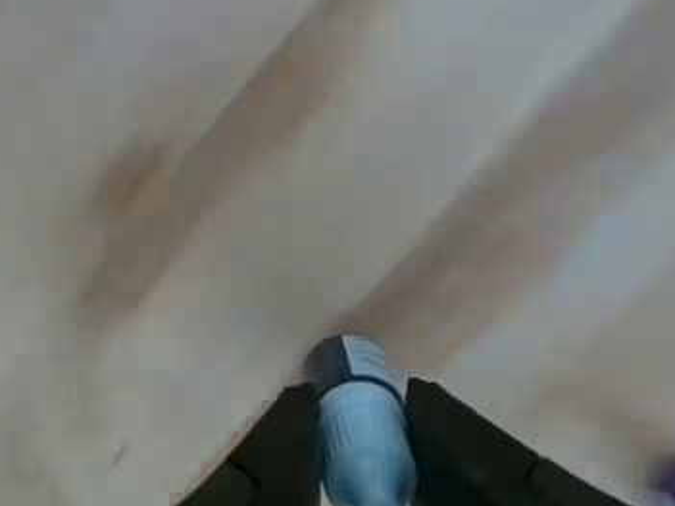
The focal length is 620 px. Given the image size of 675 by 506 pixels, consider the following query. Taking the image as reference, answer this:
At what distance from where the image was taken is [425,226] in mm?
137

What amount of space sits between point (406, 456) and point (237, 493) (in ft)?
0.114

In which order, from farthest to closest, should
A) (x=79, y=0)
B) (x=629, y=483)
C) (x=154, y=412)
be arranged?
(x=629, y=483) > (x=154, y=412) > (x=79, y=0)

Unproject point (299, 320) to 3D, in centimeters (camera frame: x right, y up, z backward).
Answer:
(-0.9, -1.5, -13.8)

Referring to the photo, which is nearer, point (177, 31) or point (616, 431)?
point (177, 31)

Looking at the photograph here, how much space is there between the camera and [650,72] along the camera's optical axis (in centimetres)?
13.5

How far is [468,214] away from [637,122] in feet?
0.132

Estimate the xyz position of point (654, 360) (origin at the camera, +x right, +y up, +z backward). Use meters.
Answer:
(0.076, -0.026, -0.153)

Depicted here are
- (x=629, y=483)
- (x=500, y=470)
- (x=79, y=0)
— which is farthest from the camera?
(x=629, y=483)

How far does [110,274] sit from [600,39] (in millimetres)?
112

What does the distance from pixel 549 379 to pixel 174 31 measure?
0.114m

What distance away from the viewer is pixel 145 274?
131 mm

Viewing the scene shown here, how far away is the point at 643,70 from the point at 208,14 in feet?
0.292

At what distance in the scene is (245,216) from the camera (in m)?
0.131

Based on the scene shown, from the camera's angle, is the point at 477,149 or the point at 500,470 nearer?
the point at 500,470

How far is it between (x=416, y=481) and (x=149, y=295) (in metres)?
0.072

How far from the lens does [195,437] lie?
0.142 m

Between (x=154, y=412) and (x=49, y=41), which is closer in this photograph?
(x=49, y=41)

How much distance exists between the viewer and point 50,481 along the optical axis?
0.140 m

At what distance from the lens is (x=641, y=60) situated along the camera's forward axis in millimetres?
134

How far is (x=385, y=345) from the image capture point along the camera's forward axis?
143 millimetres

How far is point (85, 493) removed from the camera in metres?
0.142

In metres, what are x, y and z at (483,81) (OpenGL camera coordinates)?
(0.029, 0.035, -0.131)
